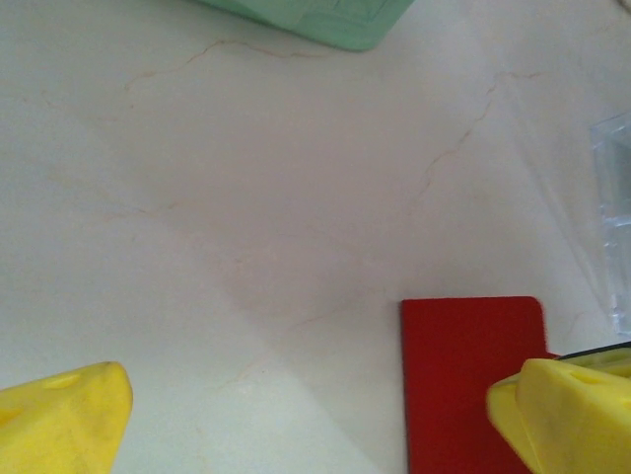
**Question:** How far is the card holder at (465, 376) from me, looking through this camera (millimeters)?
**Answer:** It's roughly 218mm from the lens.

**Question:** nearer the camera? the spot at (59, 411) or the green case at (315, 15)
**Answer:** It looks like the spot at (59, 411) is nearer.

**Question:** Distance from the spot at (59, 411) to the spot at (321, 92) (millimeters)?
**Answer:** I get 219mm.

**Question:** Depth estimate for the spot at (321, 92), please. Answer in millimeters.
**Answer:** About 245mm from the camera.

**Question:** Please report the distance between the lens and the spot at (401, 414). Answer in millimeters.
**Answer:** Maybe 217mm.

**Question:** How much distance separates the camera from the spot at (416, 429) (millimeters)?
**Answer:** Roughly 212mm from the viewpoint.

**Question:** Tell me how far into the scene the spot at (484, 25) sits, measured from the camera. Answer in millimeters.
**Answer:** It's roughly 338mm from the lens.

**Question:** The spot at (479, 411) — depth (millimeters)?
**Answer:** 212mm, roughly.

